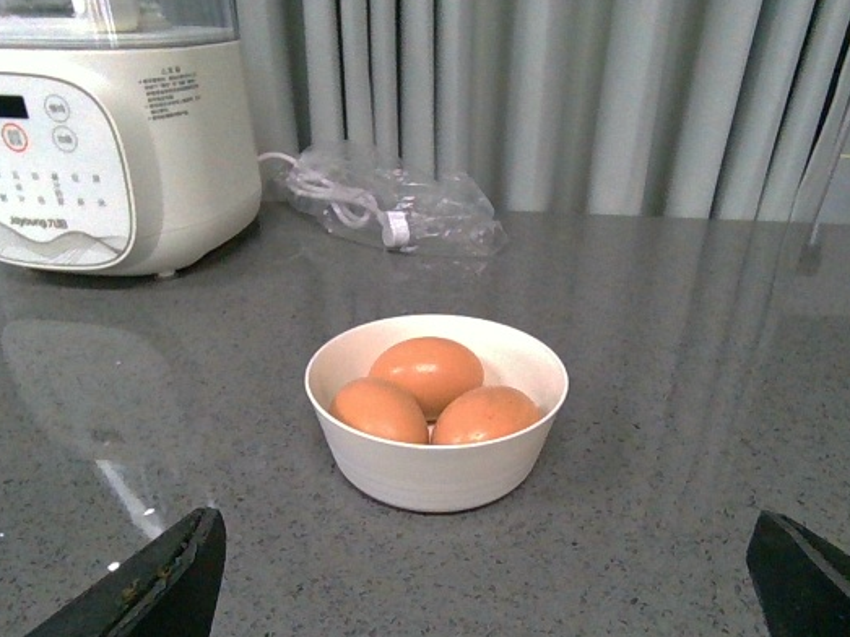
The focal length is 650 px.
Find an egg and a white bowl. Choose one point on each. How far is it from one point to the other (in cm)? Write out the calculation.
Egg: pixel (485, 413), depth ≈ 27.0 cm
White bowl: pixel (425, 478), depth ≈ 26.1 cm
Gap in the image plane ≈ 3.6 cm
Depth gap = 27.0 - 26.1 = 0.9 cm
Total distance = √(gap in the image plane² + depth gap²) = √(3.6² + 0.9²) = 3.7 cm
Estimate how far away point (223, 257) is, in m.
0.565
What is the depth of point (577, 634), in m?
0.230
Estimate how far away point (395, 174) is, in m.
0.623
